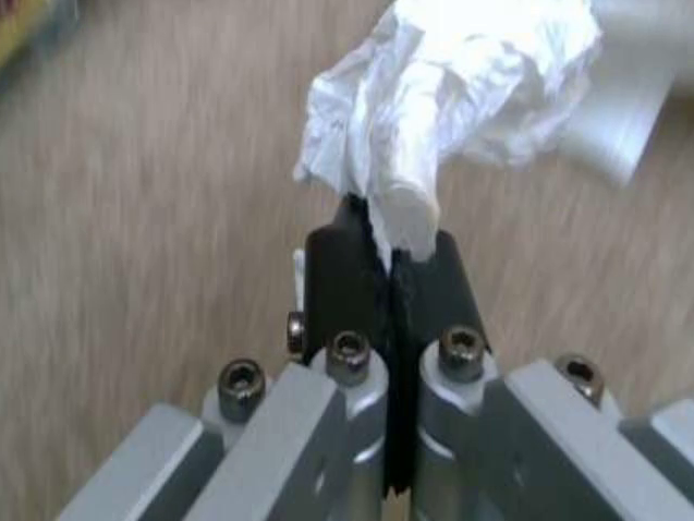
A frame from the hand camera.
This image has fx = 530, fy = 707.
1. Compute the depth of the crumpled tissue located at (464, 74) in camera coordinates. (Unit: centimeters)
12.3
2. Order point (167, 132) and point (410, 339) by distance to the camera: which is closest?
point (410, 339)
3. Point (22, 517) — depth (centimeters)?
15.7
